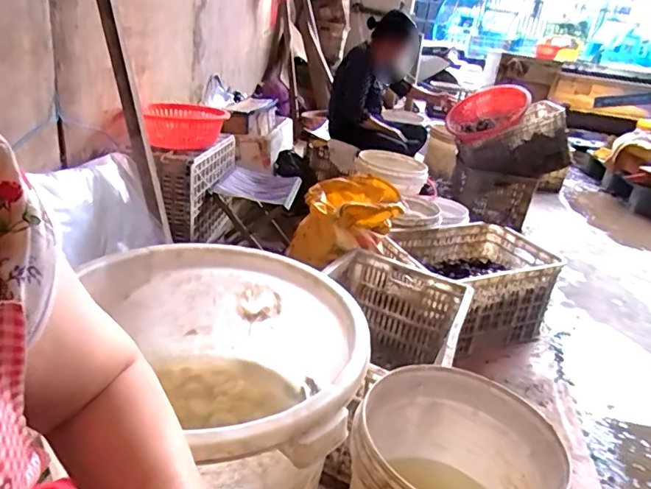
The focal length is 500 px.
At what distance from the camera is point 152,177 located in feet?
4.75

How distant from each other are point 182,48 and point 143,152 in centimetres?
91.6

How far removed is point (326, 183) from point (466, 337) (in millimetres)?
663

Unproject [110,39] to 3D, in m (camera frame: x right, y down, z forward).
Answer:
(-0.550, -0.526, 1.293)

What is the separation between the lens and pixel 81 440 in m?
0.33

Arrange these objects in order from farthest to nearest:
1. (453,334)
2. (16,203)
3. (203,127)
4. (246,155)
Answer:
1. (246,155)
2. (203,127)
3. (453,334)
4. (16,203)

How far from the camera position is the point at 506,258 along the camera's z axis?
181.9 centimetres

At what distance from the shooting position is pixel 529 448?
2.726 feet

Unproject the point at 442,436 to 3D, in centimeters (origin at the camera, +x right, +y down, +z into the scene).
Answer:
(21.4, 35.2, 92.6)

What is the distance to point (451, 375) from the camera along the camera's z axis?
2.896 feet

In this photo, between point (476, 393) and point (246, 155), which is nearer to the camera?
point (476, 393)

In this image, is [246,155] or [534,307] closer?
[534,307]

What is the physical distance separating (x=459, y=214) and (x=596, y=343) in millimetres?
696

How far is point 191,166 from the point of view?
1.56 metres

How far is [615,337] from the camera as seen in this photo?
1812mm

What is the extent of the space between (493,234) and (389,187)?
491 mm

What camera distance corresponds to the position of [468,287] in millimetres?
1316

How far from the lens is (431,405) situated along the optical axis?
2.983 ft

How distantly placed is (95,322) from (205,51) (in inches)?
88.78

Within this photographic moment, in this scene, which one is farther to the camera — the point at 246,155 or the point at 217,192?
the point at 246,155

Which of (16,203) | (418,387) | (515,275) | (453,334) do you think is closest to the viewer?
(16,203)

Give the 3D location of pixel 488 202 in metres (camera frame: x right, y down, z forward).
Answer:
(0.906, -0.231, 2.801)

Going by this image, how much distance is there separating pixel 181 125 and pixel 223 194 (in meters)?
0.29
